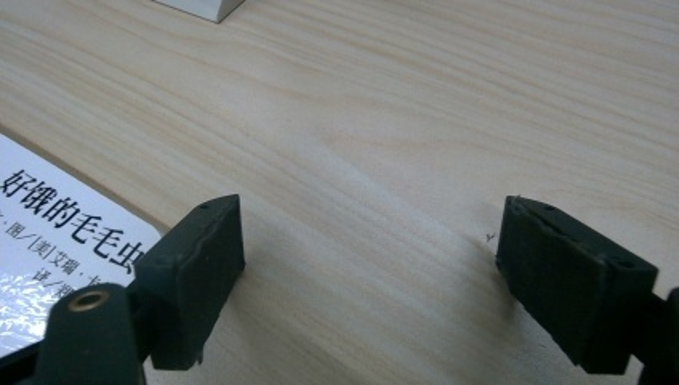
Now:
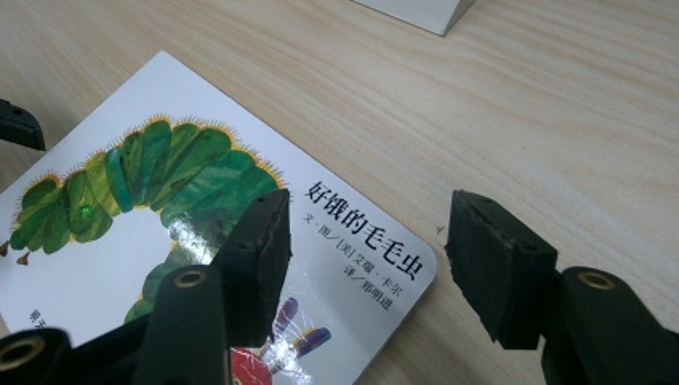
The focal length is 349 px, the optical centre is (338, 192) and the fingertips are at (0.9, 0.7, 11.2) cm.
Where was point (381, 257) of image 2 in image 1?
[91, 251]
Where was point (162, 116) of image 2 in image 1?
out of view
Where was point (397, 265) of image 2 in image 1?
[111, 258]
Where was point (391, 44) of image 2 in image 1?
[162, 31]
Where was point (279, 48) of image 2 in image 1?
[25, 37]
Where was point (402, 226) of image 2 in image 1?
[125, 211]
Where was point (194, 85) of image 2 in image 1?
out of view
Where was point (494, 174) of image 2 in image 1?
[257, 149]
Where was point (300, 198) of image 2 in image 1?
out of view
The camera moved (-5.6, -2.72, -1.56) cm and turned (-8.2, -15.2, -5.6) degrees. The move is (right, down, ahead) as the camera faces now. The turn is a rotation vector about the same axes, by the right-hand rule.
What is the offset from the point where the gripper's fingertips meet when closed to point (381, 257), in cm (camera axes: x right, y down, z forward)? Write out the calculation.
Same point in image 1: (91, 251)
Lens distortion: small
Corrected for the turn = (91, 251) rotated by (8.2, 15.2, 5.6) degrees = (210, 179)
Parallax in x = 210 - 381 = -171 px
Pixels from centre = 210 - 338 = -128 px
Depth = (focal length * move right - pixels from centre * move ahead) / parallax = (349 * (-5.6) - (-128) * (-1.56)) / (-171) = (-1954.4 - 199.68) / (-171) = -2154.08 / (-171) = 12.6 cm
Right of the camera = (x - centre x) * depth / focal length = (381 - 338) * 12.6 / 349 = 1.6 cm
Down from the camera = (y - centre y) * depth / focal length = (257 - 192) * 12.6 / 349 = 2.3 cm
From the fingertips = (right, down, depth) - fingertips = (1.6, 2.3, 12.6) - (0.9, 0.7, 11.2) = (0.7, 1.6, 1.4) cm
Between the fingers? no
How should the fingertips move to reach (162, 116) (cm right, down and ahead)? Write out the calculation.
Same point in image 1: out of view, so can't triangulate
Depth by eye ~ 17.4 cm
Right of the camera = (x - centre x) * depth / focal length = (162 - 338) * 17.4 / 349 = -8.8 cm
Down from the camera = (y - centre y) * depth / focal length = (116 - 192) * 17.4 / 349 = -3.8 cm
From the fingertips = (right, down, depth) - fingertips = (-8.8, -3.8, 17.4) - (0.9, 0.7, 11.2) = (-9.7, -4.5, 6.2) cm
Between the fingers? no
